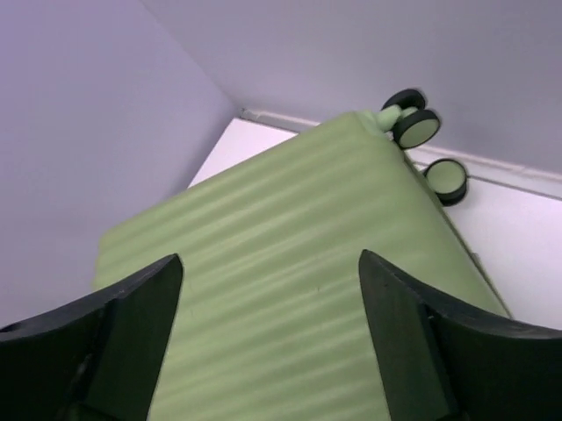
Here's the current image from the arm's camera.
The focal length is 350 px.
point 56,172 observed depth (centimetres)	63.3
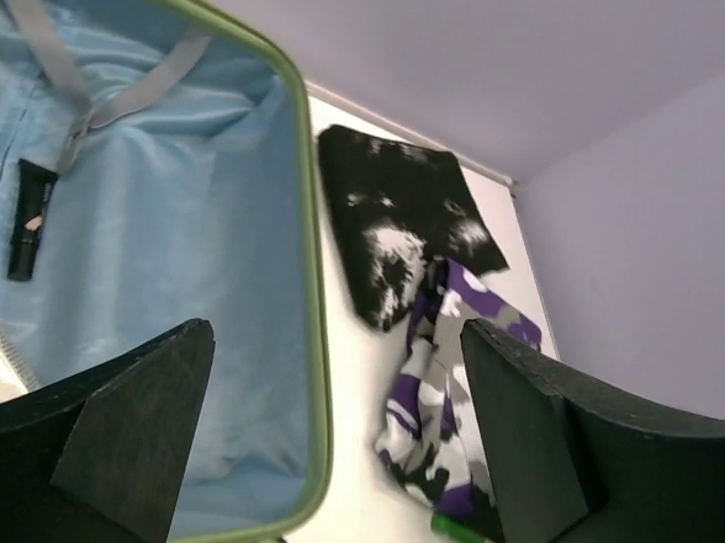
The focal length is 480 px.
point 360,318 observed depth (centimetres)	55.5
